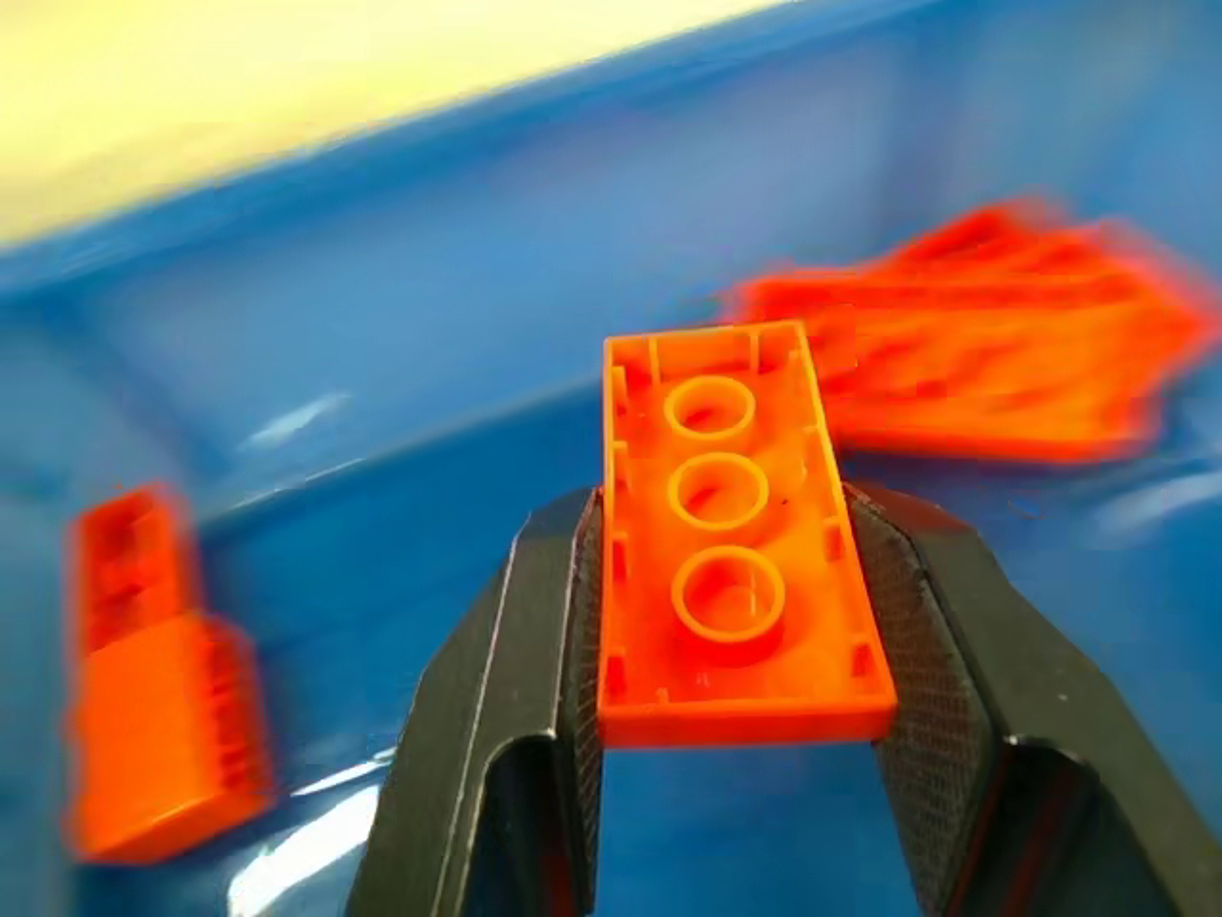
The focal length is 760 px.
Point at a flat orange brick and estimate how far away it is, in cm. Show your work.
Pixel: (736, 537)
Edge pixels: (604, 537), (852, 529)
Apparent span = sqrt((852 - 604)^2 + (537 - 529)^2) = 248 px
True span ≈ 2.8 cm
Distance = focal length * true span / apparent span = 760 * 2.8 / 248 = 8.6 cm
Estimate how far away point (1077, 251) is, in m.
0.14
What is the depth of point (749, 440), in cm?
10.2
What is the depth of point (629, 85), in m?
0.12
